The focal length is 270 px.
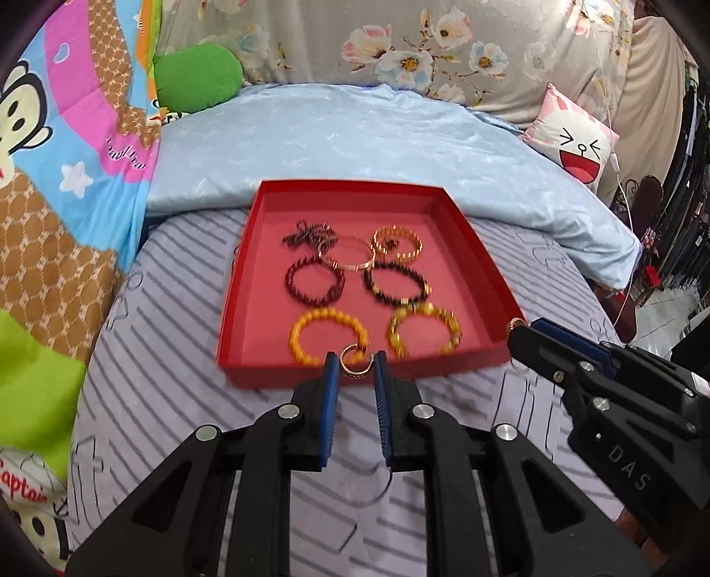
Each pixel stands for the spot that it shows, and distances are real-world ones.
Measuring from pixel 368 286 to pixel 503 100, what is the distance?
44.30 inches

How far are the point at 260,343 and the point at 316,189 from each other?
0.657ft

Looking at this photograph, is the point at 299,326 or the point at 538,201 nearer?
the point at 299,326

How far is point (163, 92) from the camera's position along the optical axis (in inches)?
19.19

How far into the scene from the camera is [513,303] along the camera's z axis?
0.213 meters

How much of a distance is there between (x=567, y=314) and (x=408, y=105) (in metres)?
0.809

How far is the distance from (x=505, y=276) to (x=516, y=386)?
0.147m

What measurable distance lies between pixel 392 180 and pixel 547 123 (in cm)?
89.9

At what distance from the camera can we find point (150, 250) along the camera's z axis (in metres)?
0.268

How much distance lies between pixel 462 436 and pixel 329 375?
0.056 m

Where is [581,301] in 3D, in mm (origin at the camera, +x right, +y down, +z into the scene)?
(326, 19, 292)

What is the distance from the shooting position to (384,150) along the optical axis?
43.7 cm

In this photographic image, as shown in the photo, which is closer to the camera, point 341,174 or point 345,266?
point 345,266

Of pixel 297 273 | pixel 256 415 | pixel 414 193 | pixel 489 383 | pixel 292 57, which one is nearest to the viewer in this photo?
pixel 256 415

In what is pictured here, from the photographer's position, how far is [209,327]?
0.219m

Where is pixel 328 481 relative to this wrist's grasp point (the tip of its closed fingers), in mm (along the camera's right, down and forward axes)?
(-18, 97, 21)

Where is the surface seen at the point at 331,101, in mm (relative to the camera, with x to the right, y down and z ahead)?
(-70, -560, 679)

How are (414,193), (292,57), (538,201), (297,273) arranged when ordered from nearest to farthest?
(297,273) < (414,193) < (538,201) < (292,57)

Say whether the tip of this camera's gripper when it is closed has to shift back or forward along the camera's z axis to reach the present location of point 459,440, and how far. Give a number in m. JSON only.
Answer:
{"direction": "back", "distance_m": 0.067}

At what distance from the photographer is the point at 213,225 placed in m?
0.310

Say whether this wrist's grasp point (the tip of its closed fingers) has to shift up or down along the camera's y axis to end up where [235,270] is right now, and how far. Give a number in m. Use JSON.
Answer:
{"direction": "up", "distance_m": 0.050}

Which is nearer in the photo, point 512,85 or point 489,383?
point 489,383

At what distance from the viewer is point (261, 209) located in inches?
11.83

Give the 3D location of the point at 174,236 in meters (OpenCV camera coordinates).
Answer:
(-0.230, -0.066, 0.290)

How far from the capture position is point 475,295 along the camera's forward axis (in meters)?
0.271

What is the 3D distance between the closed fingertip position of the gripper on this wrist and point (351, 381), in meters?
0.075

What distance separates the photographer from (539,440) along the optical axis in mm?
173
